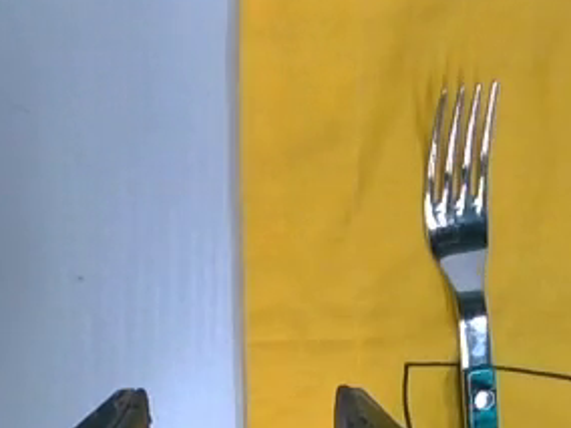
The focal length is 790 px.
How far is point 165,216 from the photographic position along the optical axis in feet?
0.873

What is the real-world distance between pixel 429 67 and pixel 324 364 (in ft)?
0.359

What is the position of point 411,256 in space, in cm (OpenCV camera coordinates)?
(4.4, 1.6, 28.4)

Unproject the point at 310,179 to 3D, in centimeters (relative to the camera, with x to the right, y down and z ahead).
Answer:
(0.8, -1.1, 27.5)

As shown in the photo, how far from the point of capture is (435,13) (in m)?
0.282

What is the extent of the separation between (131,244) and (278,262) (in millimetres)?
51

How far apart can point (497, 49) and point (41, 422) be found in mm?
205

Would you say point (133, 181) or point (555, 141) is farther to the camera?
point (555, 141)

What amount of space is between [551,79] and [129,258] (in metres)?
0.163

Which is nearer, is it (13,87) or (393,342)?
(13,87)

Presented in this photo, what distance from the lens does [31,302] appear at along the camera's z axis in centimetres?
25.7

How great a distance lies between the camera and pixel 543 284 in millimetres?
296

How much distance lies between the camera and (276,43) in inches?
10.60

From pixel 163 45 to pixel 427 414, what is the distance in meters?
0.161

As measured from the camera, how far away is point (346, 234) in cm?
27.9

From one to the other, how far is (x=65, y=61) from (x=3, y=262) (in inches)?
2.70

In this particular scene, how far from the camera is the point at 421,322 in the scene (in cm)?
28.5

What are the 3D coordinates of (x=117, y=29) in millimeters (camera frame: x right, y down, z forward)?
(-55, -59, 260)

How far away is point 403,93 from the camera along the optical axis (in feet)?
0.921

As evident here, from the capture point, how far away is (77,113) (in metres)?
0.258
